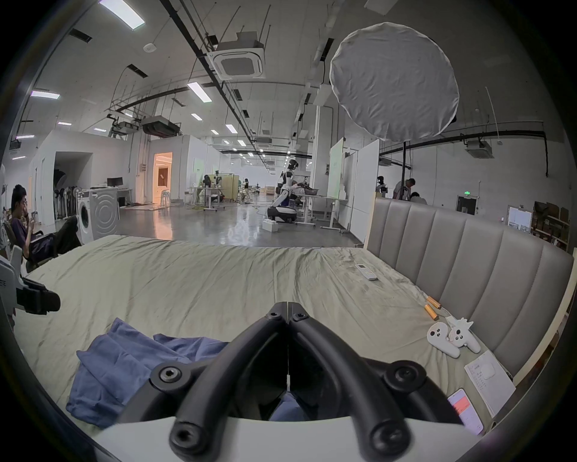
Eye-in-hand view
### If you measured from the camera, would the surface at (251, 140) or the surface at (275, 108) be closer?
(a) the surface at (275, 108)
(b) the surface at (251, 140)
a

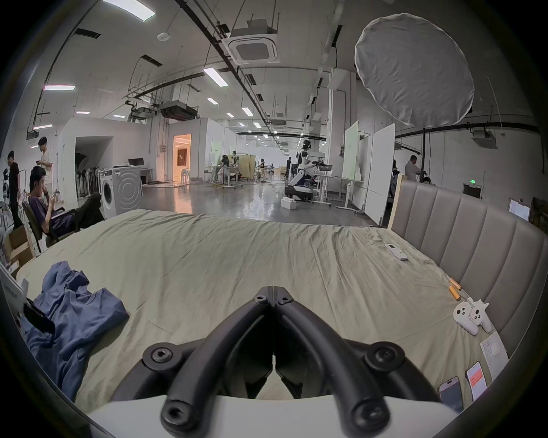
### If you measured from the camera, would the surface at (333, 238) or the surface at (167, 175) be closer?
(a) the surface at (167, 175)
(b) the surface at (333, 238)
b

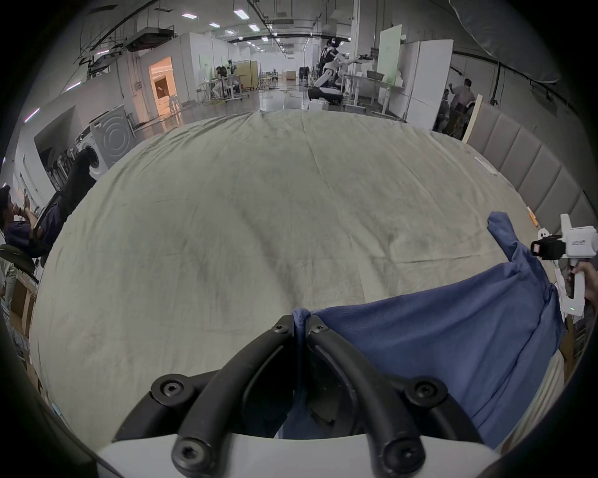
### If you measured from the camera, would the surface at (359, 248) or the surface at (281, 93) be closer?
(a) the surface at (281, 93)
(b) the surface at (359, 248)
b

